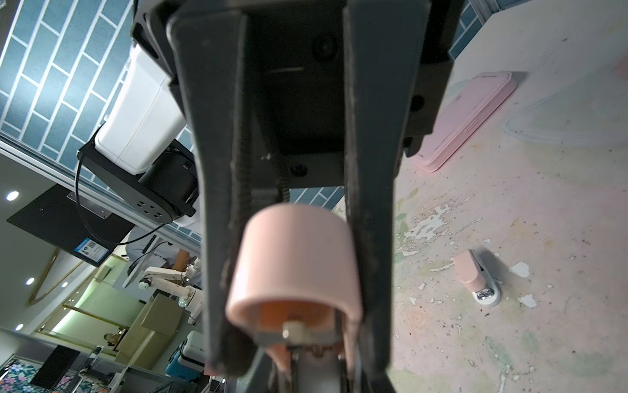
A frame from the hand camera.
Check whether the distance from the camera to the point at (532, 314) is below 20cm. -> no
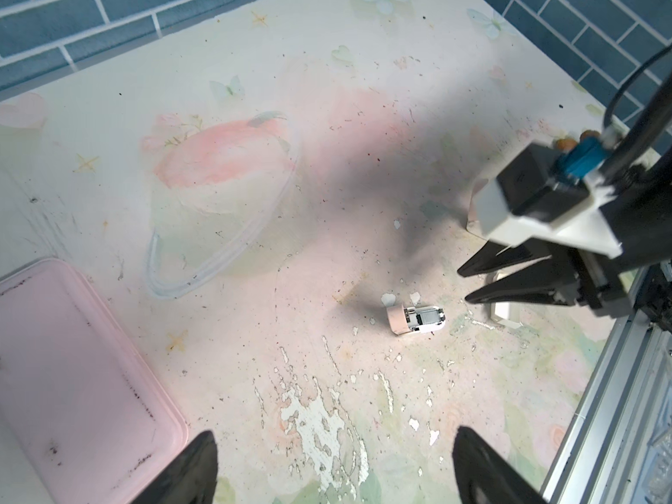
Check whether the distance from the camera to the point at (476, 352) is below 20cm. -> no
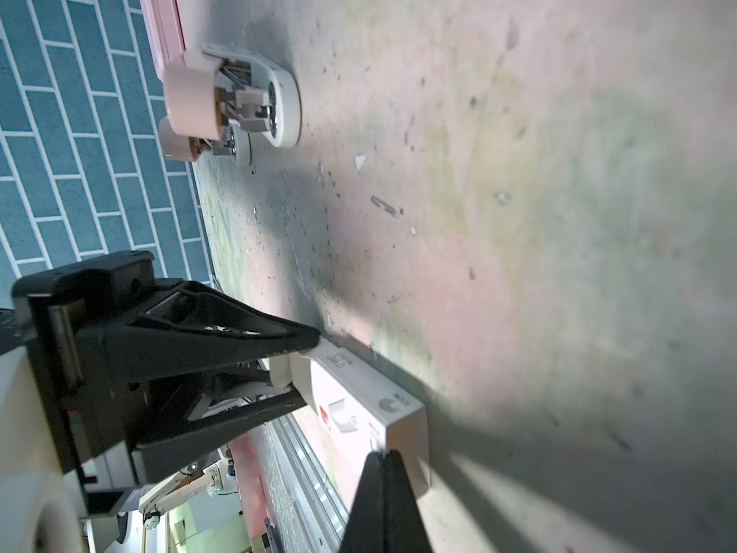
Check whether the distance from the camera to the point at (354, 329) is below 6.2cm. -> no
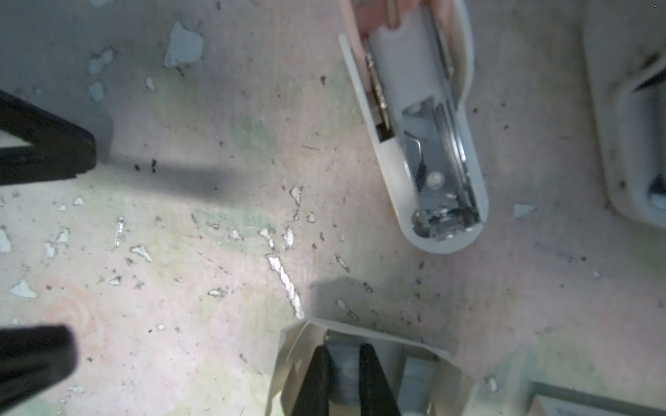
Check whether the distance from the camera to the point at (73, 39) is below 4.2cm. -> no
